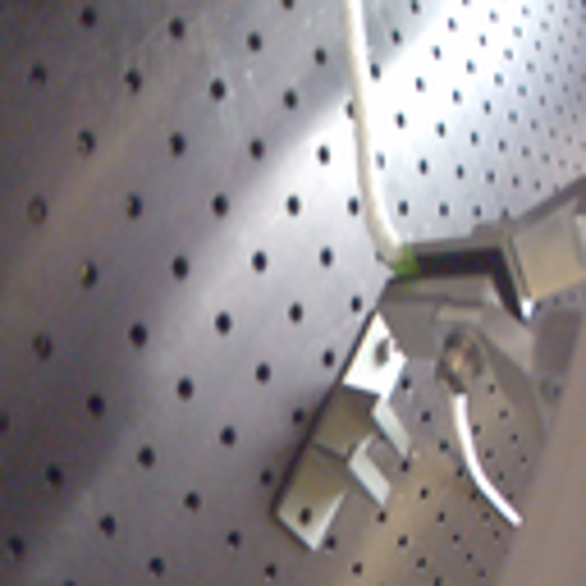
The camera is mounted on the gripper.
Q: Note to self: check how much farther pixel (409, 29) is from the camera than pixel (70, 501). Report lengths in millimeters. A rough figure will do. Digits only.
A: 90
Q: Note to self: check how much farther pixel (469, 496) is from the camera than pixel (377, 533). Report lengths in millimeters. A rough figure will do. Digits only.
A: 50
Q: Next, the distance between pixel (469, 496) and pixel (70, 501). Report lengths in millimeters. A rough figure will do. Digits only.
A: 243
